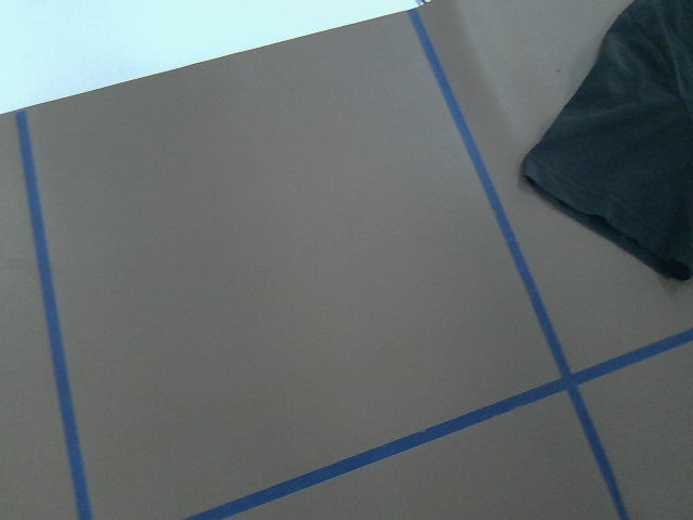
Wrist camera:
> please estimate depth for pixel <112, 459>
40.3 cm or so.
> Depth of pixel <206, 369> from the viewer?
42.5 cm or so.
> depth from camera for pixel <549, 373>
It's about 43.6 cm away.
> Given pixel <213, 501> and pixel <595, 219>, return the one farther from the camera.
Pixel <595, 219> is more distant.
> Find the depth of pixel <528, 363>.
It's roughly 43.8 cm from the lens.
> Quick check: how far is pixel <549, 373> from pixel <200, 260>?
My estimate is 32.1 cm.
